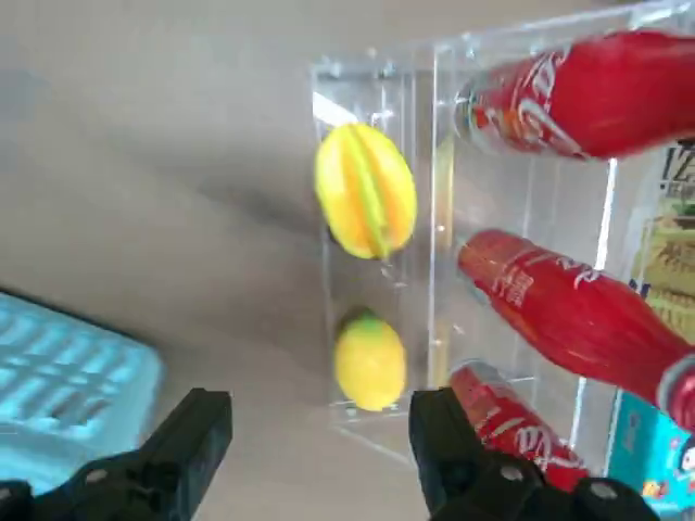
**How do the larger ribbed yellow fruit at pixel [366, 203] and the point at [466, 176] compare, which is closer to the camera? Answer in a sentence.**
When the larger ribbed yellow fruit at pixel [366, 203] and the point at [466, 176] are compared by distance to the camera, the closer is the larger ribbed yellow fruit at pixel [366, 203].

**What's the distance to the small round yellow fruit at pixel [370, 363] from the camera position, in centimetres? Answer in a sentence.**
Seen from the camera, the small round yellow fruit at pixel [370, 363] lies at a depth of 33.2 cm.

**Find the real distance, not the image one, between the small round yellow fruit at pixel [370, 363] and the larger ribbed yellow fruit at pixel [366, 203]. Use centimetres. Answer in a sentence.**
The distance separating the small round yellow fruit at pixel [370, 363] and the larger ribbed yellow fruit at pixel [366, 203] is roughly 12.7 cm.

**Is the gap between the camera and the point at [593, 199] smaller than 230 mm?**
no

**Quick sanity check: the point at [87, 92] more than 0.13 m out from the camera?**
yes

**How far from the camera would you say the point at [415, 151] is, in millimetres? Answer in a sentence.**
In camera coordinates, the point at [415, 151] has a depth of 351 mm.

